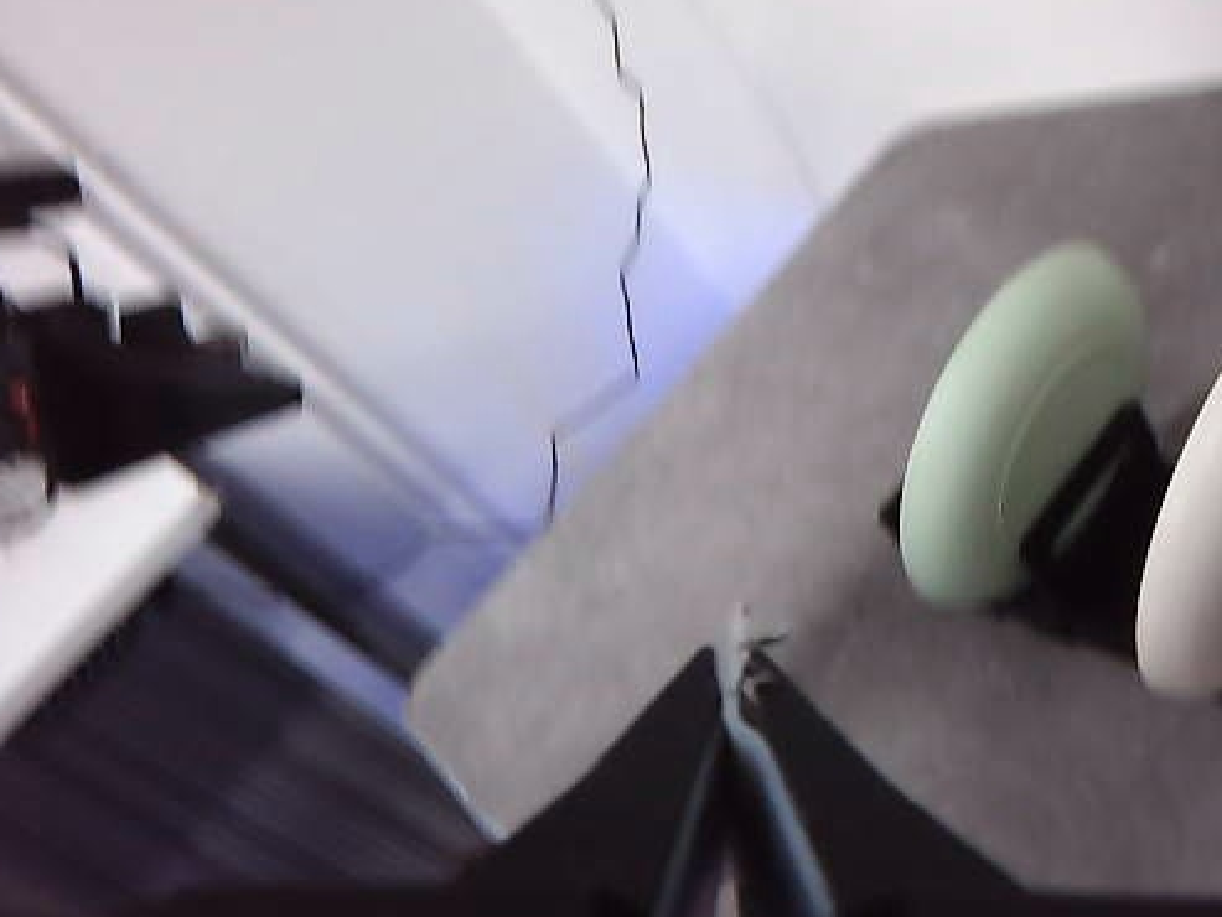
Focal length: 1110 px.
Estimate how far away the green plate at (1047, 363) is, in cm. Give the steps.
Real span ≈ 18.3 cm
Edge pixels: (913, 586), (1114, 265)
Apparent span = √((1114 − 913)² + (586 − 265)²) = 379 px
Depth = focal length × real span / apparent span = 1110 × 18.3 / 379 = 53.6 cm
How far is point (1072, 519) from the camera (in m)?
0.582
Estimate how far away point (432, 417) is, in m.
1.577
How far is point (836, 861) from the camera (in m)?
0.084
